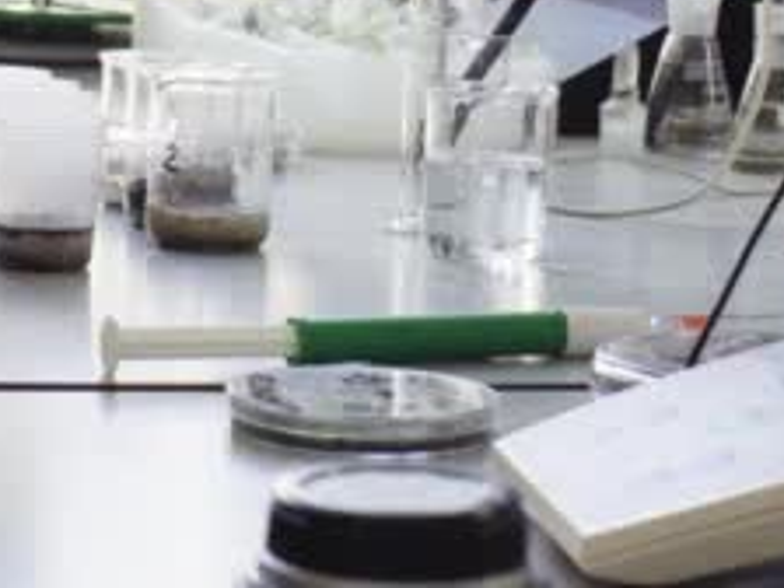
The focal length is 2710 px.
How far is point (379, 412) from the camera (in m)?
1.112
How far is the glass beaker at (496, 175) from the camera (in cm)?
159.9
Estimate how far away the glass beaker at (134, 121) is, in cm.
170.7
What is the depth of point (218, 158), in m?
1.574
